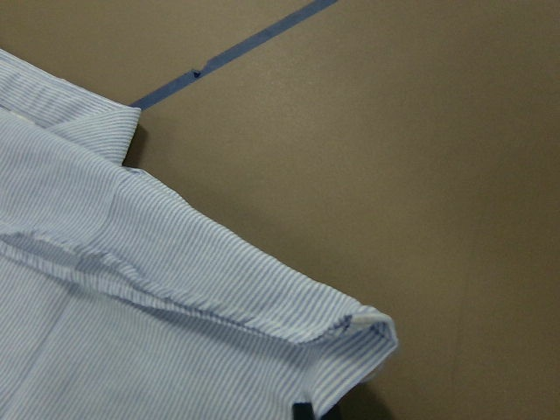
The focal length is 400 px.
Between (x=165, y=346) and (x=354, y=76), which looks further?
(x=354, y=76)

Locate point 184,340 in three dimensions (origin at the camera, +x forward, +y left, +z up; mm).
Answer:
(189, 45, -62)

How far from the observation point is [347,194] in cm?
22.8

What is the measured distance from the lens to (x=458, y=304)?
20.3cm

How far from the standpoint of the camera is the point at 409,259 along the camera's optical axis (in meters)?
0.213

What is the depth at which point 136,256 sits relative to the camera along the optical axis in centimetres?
20.4

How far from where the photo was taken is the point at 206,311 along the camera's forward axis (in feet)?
0.602

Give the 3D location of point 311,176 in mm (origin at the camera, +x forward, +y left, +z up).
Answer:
(235, -18, 19)

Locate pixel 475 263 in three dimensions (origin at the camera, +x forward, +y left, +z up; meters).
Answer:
(0.209, -0.100, -0.028)

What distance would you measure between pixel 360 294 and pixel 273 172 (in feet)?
0.280

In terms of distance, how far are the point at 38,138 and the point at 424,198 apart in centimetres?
22.6

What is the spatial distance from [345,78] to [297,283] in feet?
0.474

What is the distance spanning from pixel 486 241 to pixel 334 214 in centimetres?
8.0

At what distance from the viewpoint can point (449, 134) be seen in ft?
0.769

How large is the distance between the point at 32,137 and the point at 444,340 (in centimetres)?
25.5

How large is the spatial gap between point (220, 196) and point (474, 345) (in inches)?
6.10

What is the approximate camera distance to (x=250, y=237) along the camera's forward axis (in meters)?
0.227

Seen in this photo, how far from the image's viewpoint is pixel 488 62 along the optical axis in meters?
0.248

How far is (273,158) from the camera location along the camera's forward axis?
24.3 cm

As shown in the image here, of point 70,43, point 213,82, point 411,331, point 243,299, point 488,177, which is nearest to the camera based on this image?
point 243,299

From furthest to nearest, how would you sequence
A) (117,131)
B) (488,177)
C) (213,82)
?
(213,82), (117,131), (488,177)

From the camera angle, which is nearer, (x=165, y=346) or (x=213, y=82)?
(x=165, y=346)

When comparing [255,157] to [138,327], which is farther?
[255,157]
